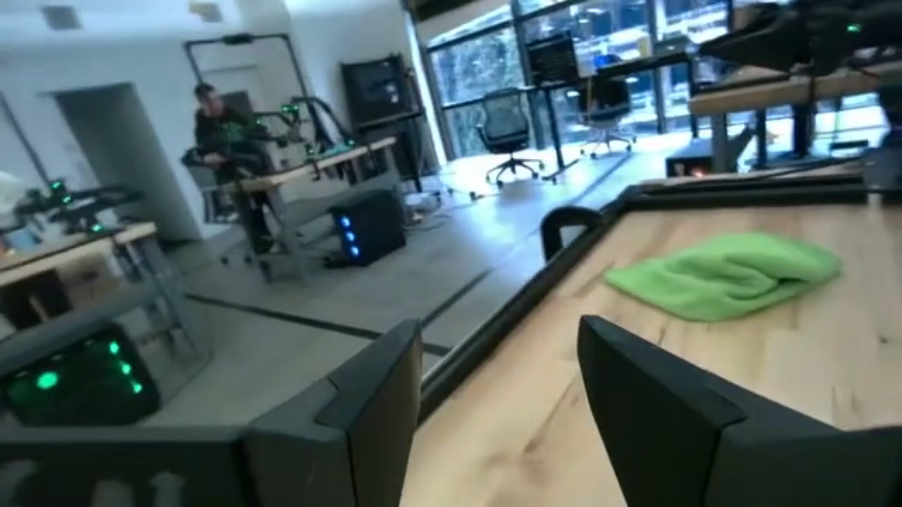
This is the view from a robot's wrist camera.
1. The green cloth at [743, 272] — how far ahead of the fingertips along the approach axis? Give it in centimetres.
29.0
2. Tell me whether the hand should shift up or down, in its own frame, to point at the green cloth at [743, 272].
down
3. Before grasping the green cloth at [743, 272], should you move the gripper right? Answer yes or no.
Yes
